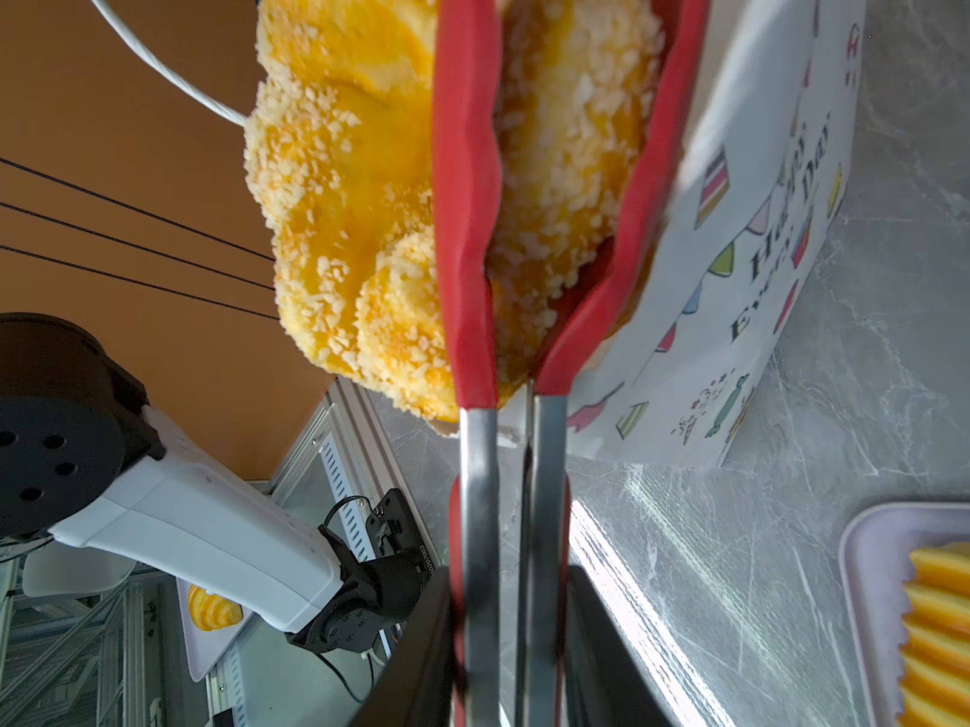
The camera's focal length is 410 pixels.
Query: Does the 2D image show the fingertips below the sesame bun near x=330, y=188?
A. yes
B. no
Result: A
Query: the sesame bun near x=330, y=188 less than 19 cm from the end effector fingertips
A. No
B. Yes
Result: B
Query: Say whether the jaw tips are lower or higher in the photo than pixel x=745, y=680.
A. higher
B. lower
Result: A
